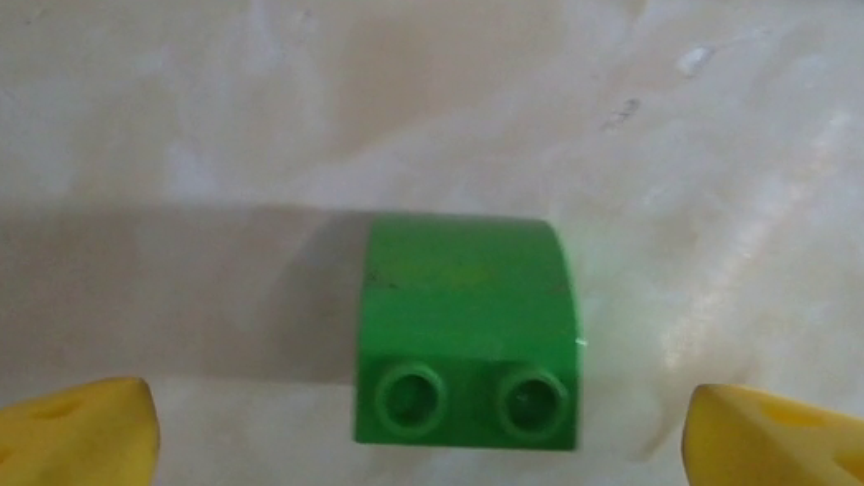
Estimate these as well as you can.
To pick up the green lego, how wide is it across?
3.1 centimetres, roughly.
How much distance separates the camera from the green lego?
Somewhere near 9.3 centimetres.
